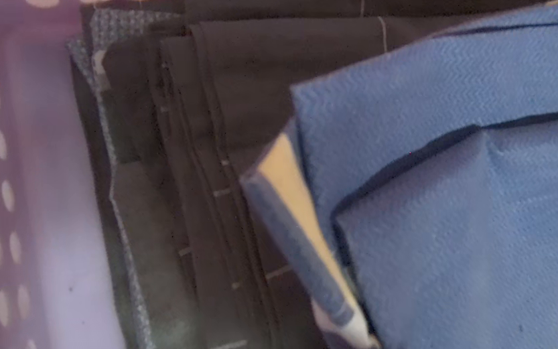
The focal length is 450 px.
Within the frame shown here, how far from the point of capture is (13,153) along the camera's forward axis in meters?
0.169

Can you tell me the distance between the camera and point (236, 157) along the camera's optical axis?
0.150 m

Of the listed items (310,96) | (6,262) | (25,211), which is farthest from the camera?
(25,211)

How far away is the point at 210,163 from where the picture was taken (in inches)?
5.88

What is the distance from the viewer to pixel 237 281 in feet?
0.476

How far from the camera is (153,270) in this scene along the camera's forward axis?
0.158 meters

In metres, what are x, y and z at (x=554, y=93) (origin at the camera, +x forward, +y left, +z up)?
(0.115, -0.080, 0.022)

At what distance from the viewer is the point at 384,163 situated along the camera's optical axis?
0.317ft

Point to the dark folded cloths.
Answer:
(304, 65)

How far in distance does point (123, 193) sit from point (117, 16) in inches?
2.16

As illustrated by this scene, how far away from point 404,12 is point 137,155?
0.110 meters

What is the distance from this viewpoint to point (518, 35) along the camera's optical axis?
106mm

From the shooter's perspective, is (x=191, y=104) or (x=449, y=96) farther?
(x=191, y=104)

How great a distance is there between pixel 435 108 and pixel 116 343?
0.443ft

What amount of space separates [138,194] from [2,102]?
1.95 inches

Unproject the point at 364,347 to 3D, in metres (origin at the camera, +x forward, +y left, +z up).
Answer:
(0.095, -0.018, -0.034)

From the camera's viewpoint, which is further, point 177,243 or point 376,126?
point 177,243

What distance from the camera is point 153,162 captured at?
6.47 inches
